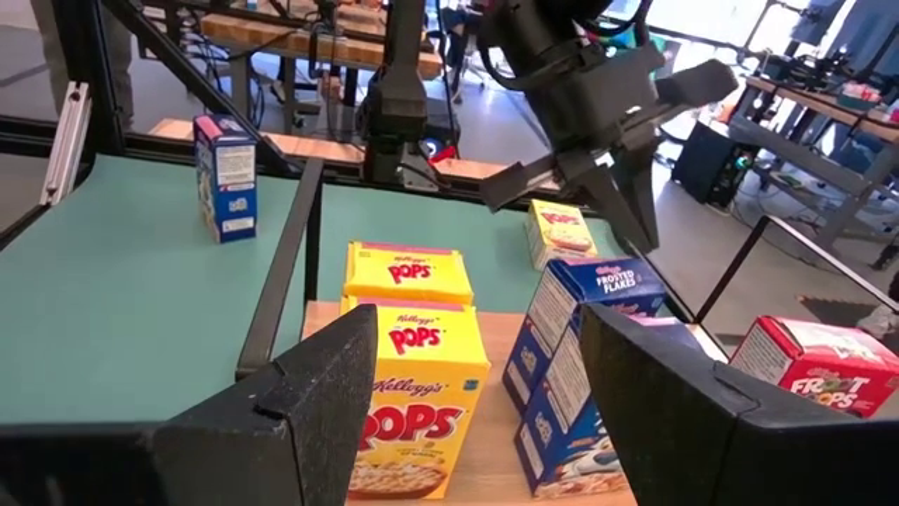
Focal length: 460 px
which direction should the gripper slide sideways so it gets farther from the blue box at [563, 443]?
[A] left
[B] right
A
to line up with the yellow box at [410, 273], should the gripper go left or right?
[A] right
[B] left
B
Quick question: up or down in the image to get the gripper away from the red box at [829, 363]?
[A] up
[B] down
A
